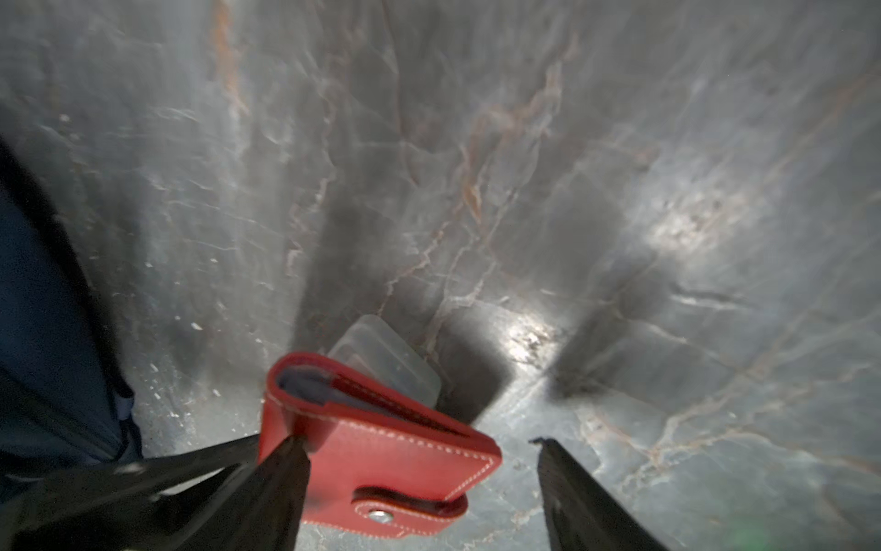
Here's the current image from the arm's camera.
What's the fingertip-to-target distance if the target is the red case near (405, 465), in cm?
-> 0.8 centimetres
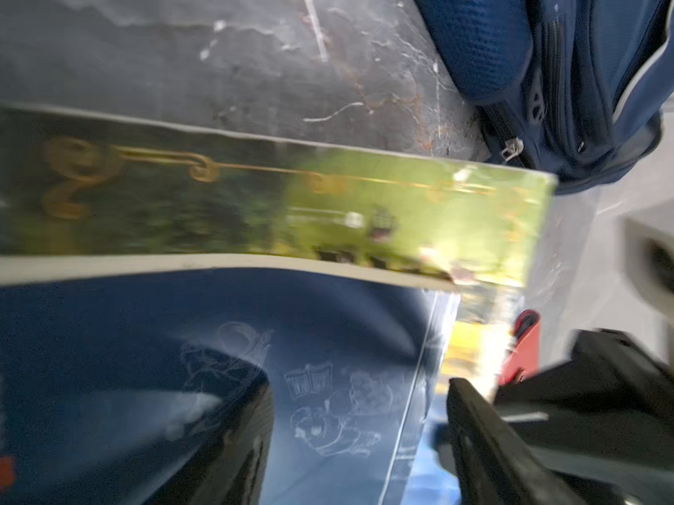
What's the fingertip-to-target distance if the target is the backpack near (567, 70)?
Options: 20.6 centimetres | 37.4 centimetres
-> 20.6 centimetres
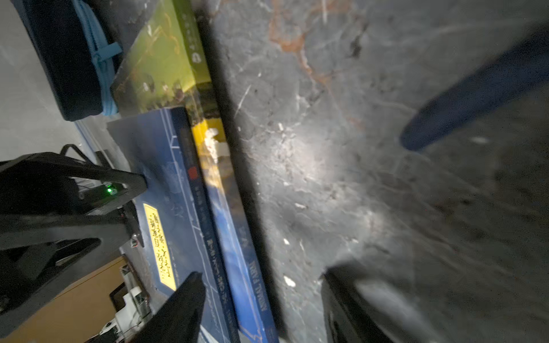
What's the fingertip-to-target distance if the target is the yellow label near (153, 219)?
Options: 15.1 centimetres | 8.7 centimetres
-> 15.1 centimetres
